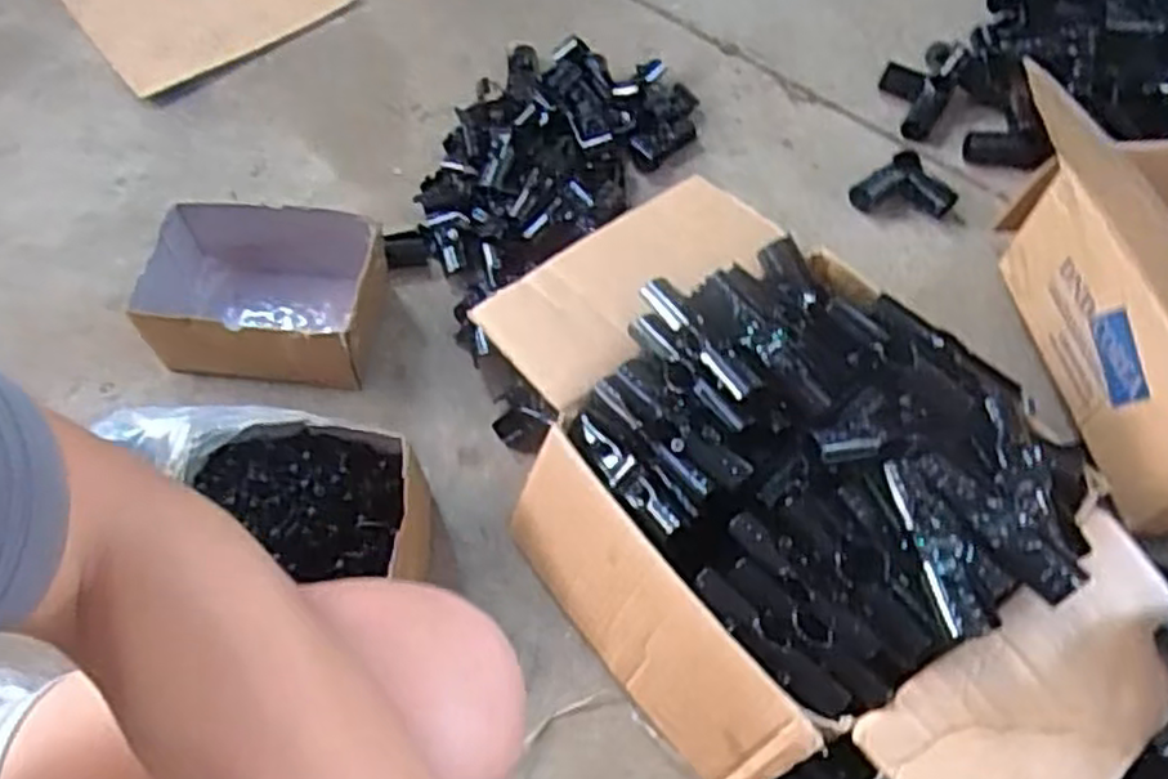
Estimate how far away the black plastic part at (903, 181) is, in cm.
98.3
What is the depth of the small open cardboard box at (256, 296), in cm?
89.2
